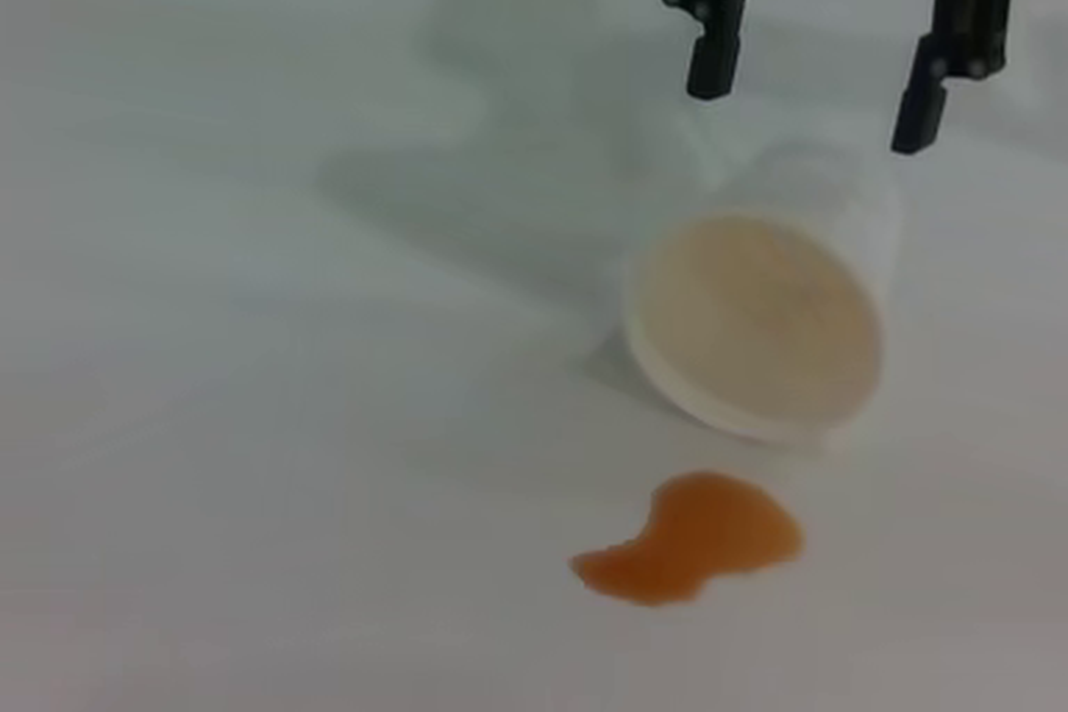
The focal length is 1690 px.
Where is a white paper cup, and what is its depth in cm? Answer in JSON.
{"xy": [755, 298], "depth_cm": 49.0}
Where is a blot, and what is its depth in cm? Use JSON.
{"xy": [713, 527], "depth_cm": 44.6}
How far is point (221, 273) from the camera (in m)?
0.524
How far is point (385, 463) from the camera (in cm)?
45.9
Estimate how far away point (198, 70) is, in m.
0.623
